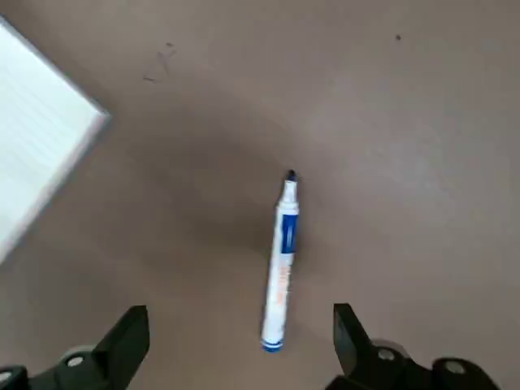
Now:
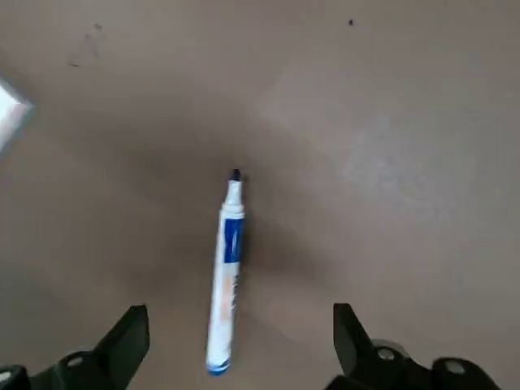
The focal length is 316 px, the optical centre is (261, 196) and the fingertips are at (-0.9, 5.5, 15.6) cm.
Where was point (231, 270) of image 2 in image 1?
[286, 260]
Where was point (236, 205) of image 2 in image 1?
[292, 202]
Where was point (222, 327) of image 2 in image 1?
[277, 309]
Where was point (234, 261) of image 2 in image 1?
[289, 252]
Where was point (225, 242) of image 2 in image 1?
[282, 235]
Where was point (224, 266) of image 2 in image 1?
[280, 256]
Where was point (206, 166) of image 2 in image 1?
[264, 168]
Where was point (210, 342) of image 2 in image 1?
[265, 322]
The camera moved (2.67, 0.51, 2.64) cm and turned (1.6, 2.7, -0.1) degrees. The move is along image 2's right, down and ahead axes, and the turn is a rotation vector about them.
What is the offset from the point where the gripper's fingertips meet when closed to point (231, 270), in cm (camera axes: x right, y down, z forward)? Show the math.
Match in image 1: (286, 260)
Lens distortion: small
Corrected for the turn = (286, 260) rotated by (-1.6, -2.7, 0.1) degrees = (271, 269)
Disparity in x = 271 - 231 = 40 px
Pixels from centre = 271 - 261 = 10 px
Depth = (focal length · move right - pixels from centre · move ahead) / disparity = (316 · 2.67 - 10 · 2.64) / 40 = (843.72 - 26.4) / 40 = 817.32 / 40 = 20.4 cm
Right of the camera = (x - centre x) · depth / focal length = (231 - 261) · 20.4 / 316 = -1.9 cm
Down from the camera = (y - centre y) · depth / focal length = (270 - 196) · 20.4 / 316 = 4.8 cm
From the fingertips = (right, down, depth) - fingertips = (-1.9, 4.8, 20.4) - (-0.9, 5.5, 15.6) = (-1.0, -0.7, 4.8) cm
If I closed now, would that point be between the fingertips? no
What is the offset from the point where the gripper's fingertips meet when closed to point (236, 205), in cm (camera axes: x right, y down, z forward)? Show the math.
Match in image 1: (292, 202)
Lens distortion: small
Corrected for the turn = (292, 202) rotated by (-1.6, -2.7, 0.1) degrees = (277, 211)
Disparity in x = 277 - 236 = 41 px
Pixels from centre = 277 - 261 = 16 px
Depth = (focal length · move right - pixels from centre · move ahead) / disparity = (316 · 2.67 - 16 · 2.64) / 41 = (843.72 - 42.24) / 41 = 801.48 / 41 = 19.5 cm
Right of the camera = (x - centre x) · depth / focal length = (236 - 261) · 19.5 / 316 = -1.5 cm
Down from the camera = (y - centre y) · depth / focal length = (205 - 196) · 19.5 / 316 = 0.6 cm
From the fingertips = (right, down, depth) - fingertips = (-1.5, 0.6, 19.5) - (-0.9, 5.5, 15.6) = (-0.6, -4.9, 3.9) cm
If I closed now, would that point be between the fingertips? no
